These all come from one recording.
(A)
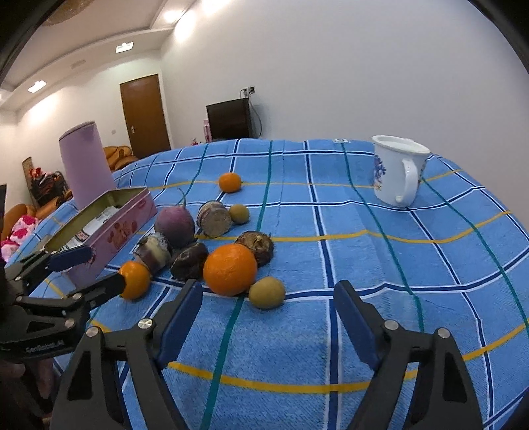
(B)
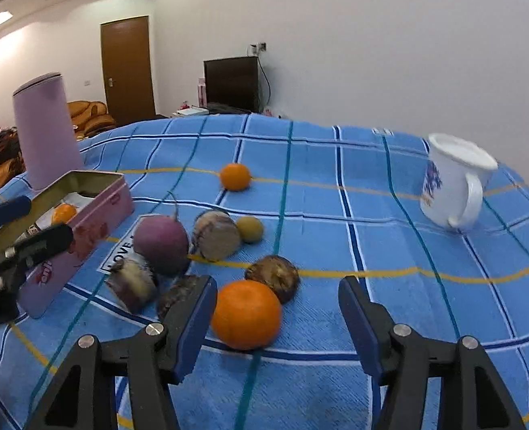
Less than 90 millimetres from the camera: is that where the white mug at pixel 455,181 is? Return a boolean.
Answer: False
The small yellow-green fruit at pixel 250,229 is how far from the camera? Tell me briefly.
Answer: Around 232 millimetres.
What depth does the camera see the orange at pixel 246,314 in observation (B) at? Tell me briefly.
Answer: Around 136 millimetres.
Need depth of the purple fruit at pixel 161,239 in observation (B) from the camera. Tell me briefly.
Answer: Maybe 187 millimetres.
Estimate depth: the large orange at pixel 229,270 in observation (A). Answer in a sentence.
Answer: The camera is 156 millimetres from the large orange at pixel 229,270 in observation (A).
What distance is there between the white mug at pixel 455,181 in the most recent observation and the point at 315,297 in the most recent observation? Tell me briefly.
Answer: Somewhere around 203 millimetres.
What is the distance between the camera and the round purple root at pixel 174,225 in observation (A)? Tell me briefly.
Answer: Approximately 213 millimetres.
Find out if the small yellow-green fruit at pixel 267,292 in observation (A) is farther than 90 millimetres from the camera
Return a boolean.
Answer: True
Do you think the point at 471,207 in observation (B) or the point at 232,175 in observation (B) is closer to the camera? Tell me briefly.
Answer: The point at 471,207 in observation (B), I think.
